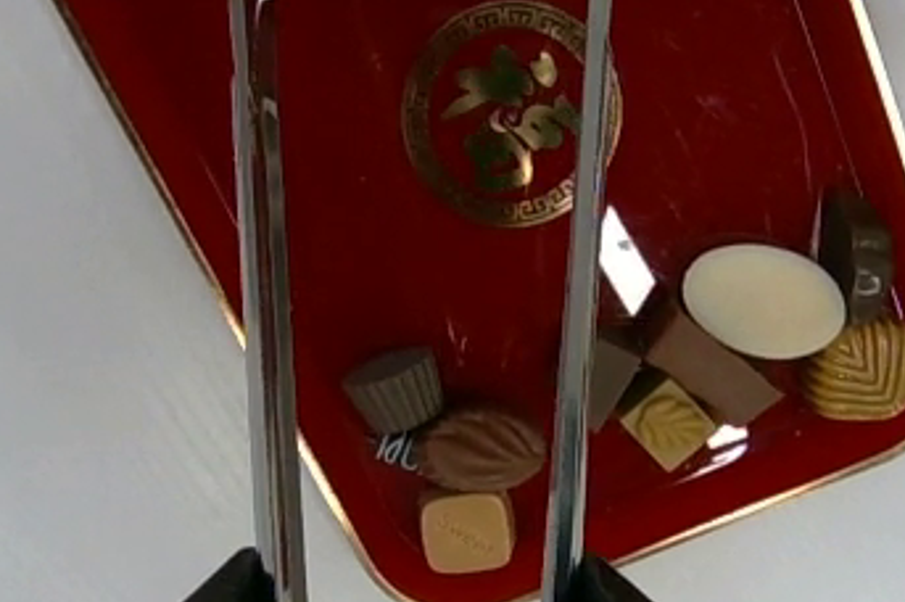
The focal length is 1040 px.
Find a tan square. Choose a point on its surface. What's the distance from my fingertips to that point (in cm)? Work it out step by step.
Where the fingertips would meet: at (417, 584), depth ≈ 14.9 cm
Tan square: at (465, 529), depth ≈ 28.9 cm
Forward = object depth − fingertip depth = 28.9 − 14.9 = 14.0 cm
Right of the fingertips ≈ 1.0 cm
Down from the fingertips ≈ 0.2 cm
Total distance = √(forward² + right² + down²) = √(14.0² + 1.0² + 0.2²) = 14.0 cm
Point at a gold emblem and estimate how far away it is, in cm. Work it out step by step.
Pixel: (494, 83)
Edge pixels: (484, 222), (497, 3)
Apparent size = √((497 − 484)² + (222 − 3)²) = 219 px
Actual size ≈ 5.3 cm
Depth = focal length × actual size / apparent size = 1040 × 5.3 / 219 = 25.2 cm
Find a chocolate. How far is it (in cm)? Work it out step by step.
Pixel: (481, 450)
Edge pixels: (420, 448), (544, 448)
Apparent size = 544 − 420 = 124 px
Actual size ≈ 3.3 cm
Depth = focal length × actual size / apparent size = 1040 × 3.3 / 124 = 27.7 cm
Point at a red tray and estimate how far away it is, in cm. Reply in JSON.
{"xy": [758, 106], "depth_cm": 25.7}
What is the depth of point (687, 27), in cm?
25.1
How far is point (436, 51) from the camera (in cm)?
25.6
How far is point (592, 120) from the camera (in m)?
0.255
